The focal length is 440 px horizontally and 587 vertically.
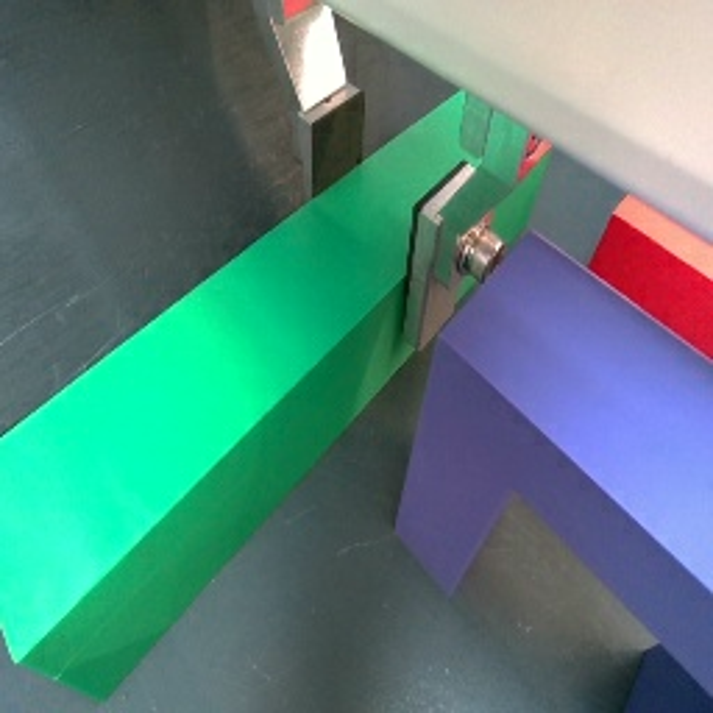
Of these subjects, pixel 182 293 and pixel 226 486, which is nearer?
pixel 226 486

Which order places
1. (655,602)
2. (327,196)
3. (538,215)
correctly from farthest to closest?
(538,215), (327,196), (655,602)

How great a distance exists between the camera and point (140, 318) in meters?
0.144

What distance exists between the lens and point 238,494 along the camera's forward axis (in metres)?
0.127

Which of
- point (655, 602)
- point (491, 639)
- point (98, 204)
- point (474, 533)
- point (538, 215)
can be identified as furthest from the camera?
point (538, 215)

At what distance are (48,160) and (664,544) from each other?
163 mm

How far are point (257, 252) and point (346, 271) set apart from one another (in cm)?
3.1

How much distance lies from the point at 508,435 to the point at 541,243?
31 mm

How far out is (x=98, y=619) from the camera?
103 mm

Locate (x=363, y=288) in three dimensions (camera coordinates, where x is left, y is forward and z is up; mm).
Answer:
(-5, 143, 17)

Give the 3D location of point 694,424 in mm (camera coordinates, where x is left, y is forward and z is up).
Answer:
(-53, 66, -7)

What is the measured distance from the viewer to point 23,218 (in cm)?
12.6

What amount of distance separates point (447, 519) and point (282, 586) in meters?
0.048

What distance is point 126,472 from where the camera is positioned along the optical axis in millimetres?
108

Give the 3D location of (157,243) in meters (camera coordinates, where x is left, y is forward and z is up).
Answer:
(0.064, 0.146, 0.029)

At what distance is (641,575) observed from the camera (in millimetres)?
62

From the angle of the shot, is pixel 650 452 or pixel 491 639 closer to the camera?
pixel 650 452

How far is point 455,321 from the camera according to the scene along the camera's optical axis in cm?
7.4

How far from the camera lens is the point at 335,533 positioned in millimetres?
125

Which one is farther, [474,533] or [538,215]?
[538,215]

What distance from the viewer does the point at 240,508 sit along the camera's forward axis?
13.3 centimetres

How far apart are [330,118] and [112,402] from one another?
3.94 inches

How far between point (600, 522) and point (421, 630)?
6.3 centimetres
